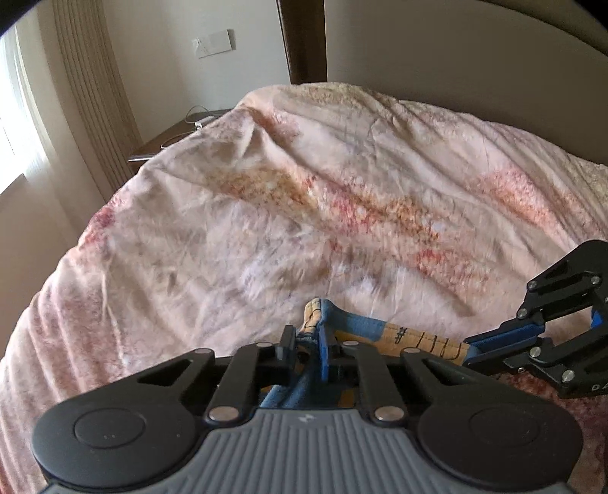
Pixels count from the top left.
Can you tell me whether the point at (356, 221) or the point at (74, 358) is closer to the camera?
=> The point at (74, 358) is nearer the lens.
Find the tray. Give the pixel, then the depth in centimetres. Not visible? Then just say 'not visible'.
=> not visible
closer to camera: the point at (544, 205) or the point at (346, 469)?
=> The point at (346, 469), by the look of it.
